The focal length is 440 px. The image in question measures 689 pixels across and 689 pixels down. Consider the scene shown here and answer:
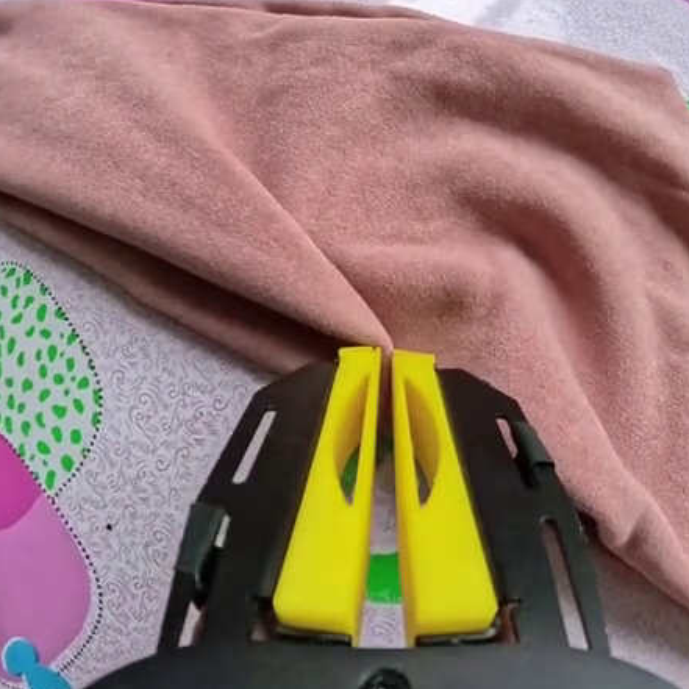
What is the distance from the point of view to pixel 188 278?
0.211m

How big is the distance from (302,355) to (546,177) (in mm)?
155

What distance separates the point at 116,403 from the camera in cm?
21.1

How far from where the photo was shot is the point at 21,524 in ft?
0.647

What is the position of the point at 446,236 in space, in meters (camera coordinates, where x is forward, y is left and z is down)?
(0.207, -0.049, -0.053)

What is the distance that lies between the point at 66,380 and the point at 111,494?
6.6 centimetres

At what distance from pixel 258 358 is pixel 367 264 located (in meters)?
0.067

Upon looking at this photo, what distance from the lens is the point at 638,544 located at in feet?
0.529

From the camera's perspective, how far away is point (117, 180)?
0.672ft

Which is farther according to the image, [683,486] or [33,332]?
[33,332]

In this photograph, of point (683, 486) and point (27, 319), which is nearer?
point (683, 486)

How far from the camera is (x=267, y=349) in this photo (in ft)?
0.667

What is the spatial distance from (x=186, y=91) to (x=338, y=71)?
89mm

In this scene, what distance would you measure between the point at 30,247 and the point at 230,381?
0.525 ft

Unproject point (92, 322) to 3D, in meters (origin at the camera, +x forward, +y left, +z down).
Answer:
(0.220, 0.138, -0.012)

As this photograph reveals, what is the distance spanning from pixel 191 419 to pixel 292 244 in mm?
98

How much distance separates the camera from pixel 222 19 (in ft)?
0.773

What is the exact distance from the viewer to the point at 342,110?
219 millimetres

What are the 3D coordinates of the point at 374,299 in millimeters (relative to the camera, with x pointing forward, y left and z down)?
(198, -13, -21)

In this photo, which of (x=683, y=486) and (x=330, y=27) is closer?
(x=683, y=486)

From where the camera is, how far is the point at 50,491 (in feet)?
0.660
